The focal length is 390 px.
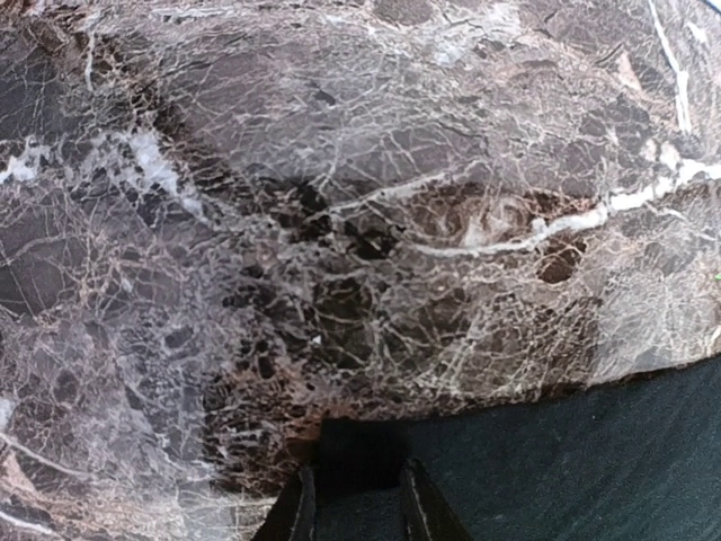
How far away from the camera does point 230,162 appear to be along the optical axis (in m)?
0.09

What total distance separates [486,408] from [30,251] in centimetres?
13.5

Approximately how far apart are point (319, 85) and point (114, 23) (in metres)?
0.06

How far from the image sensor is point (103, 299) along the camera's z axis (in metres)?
0.09

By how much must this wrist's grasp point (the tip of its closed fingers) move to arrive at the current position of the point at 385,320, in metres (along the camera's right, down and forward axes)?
(0.006, -0.042, 0.002)

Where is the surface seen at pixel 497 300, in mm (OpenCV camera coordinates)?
(39, 8, 99)

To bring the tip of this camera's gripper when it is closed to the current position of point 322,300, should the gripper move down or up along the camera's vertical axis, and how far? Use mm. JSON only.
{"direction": "up", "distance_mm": 47}

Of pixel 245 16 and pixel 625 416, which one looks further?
pixel 625 416

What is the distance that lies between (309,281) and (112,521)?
3.97 inches

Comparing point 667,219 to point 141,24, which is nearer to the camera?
point 141,24

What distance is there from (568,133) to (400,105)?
5.3 centimetres

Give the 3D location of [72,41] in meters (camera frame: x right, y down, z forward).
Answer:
(-0.080, -0.066, 0.077)

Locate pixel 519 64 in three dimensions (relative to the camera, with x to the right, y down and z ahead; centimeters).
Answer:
(5.0, -6.1, 9.5)

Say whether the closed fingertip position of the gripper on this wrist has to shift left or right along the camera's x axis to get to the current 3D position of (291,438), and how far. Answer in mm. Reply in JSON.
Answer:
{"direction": "left", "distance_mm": 18}

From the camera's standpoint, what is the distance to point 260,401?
92 millimetres

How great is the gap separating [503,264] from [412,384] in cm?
4.0

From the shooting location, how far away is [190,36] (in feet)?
0.27

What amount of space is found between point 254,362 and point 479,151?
0.08 m

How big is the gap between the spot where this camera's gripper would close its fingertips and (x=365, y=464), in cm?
0.4

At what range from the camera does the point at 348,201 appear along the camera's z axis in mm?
92

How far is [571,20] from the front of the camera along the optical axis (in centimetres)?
9.7

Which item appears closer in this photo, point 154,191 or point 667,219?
point 154,191

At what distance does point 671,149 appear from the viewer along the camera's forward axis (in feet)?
0.35

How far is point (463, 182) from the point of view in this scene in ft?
0.31

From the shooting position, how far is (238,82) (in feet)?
0.28
